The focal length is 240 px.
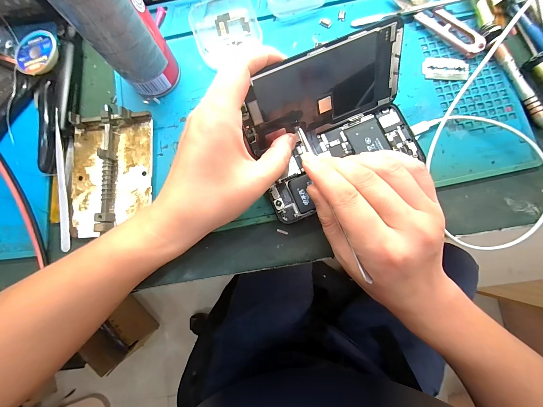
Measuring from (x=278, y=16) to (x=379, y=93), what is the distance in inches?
5.29

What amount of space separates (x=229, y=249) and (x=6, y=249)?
0.21 m

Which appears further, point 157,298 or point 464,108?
point 157,298

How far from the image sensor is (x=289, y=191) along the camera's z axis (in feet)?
0.71

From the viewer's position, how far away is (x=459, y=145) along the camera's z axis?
216mm

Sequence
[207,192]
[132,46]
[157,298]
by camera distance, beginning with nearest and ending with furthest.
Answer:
[207,192], [132,46], [157,298]

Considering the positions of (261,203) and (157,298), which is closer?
(261,203)

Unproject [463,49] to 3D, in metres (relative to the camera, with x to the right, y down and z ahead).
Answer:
(0.184, -0.148, 0.226)

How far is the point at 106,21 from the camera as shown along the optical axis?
15.8 cm

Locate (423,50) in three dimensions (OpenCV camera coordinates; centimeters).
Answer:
(15.0, -15.1, 23.3)

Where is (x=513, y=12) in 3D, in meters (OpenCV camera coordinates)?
(0.237, -0.188, 0.231)

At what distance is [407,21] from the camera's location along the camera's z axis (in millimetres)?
235

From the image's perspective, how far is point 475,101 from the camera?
22.4 centimetres

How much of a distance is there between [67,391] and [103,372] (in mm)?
353

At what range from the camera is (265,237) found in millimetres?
215

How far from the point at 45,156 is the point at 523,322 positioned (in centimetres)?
132.1

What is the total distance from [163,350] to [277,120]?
1077 mm

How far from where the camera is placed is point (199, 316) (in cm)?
89.4

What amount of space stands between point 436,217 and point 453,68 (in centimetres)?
17.1

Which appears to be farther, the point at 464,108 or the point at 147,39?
the point at 464,108

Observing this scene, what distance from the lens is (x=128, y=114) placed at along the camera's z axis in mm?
221

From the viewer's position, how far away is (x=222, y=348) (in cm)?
42.5

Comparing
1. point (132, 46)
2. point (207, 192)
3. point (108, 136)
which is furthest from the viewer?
point (108, 136)
